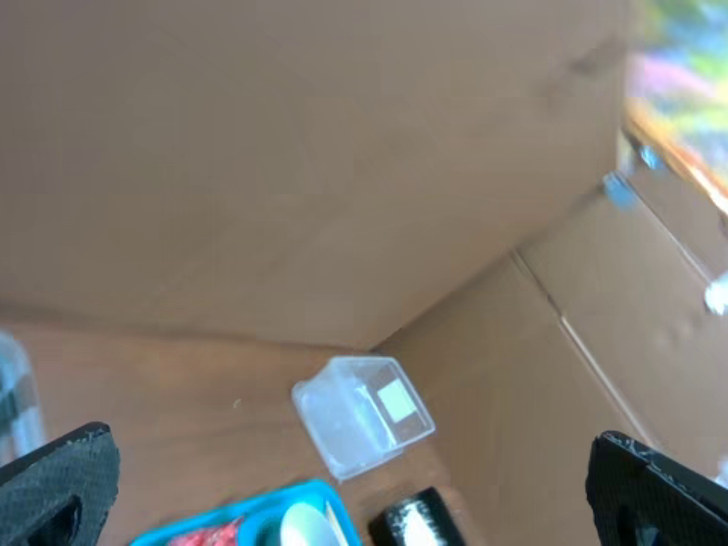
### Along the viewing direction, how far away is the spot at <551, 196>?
104.6 centimeters, roughly.

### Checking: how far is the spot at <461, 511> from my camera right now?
I'd say 119.4 centimeters.

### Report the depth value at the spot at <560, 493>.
Around 115.7 centimeters.

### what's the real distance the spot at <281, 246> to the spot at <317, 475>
Estimated: 39.2 centimeters.

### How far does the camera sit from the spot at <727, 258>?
Looks like 109.3 centimeters.

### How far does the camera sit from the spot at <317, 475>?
Roughly 80.5 centimeters from the viewpoint.

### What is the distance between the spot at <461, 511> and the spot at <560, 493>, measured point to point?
It's about 23.5 centimeters.

